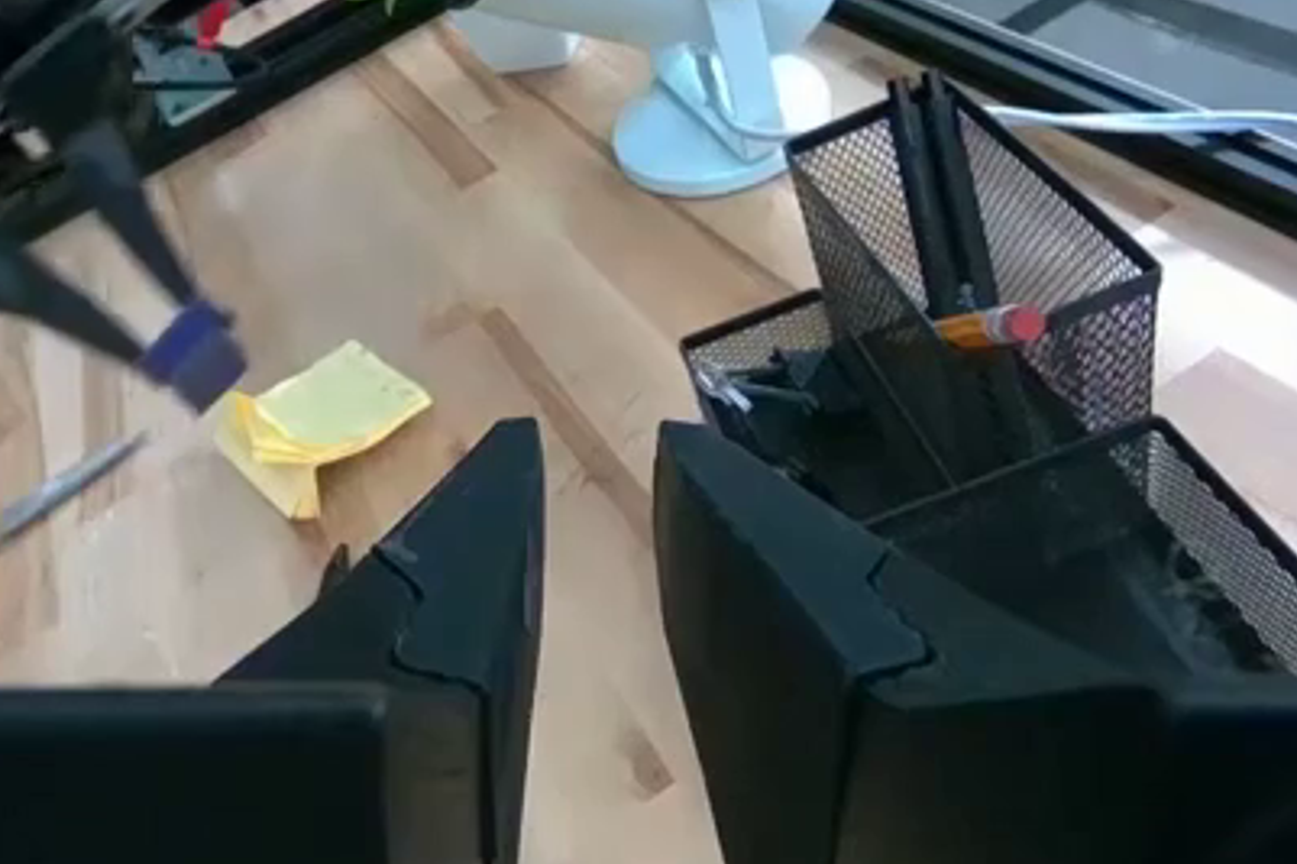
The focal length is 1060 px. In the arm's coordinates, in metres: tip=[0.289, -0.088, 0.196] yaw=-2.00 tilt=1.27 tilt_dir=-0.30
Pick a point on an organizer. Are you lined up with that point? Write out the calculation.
Organizer: at (975, 396)
Where the gripper would land, going straight down: below the picture
Offset right in the picture ≈ 0.058 m
Offset up in the picture ≈ 0.111 m
Picture right, in the arm's axes = (cos(yaw), sin(yaw)) = (cos(-2.00), sin(-2.00)) = (-0.416, -0.909)
Picture up, in the arm's axes = (-sin(yaw), cos(yaw)) = (0.909, -0.416)
Move = offset right · picture right + offset up · picture up = 0.058 · (-0.416, -0.909) + 0.111 · (0.909, -0.416) = (0.077, -0.099) m
Goal = tip + move = (0.289, -0.088) + (0.077, -0.099) = (0.366, -0.187) m
Distance to move = √(0.077² + (-0.099)²) = 0.125 m
Lined up (within 0.02 m)? 0.125 ≥ 0.02, so no
